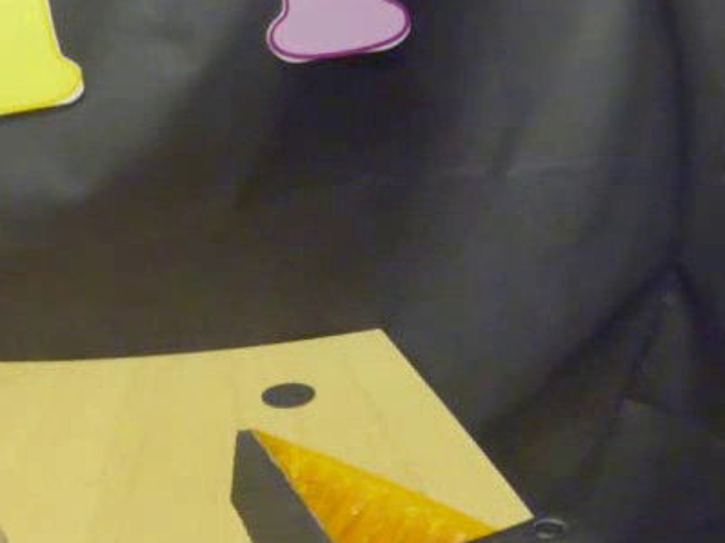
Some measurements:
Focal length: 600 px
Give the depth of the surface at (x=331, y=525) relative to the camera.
113 millimetres.
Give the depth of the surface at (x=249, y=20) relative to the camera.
534 millimetres.
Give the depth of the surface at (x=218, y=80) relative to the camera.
550 millimetres.
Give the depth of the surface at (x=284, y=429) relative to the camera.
520 millimetres.
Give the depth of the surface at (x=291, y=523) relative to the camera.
118 millimetres.
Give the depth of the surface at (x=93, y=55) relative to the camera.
526 millimetres.
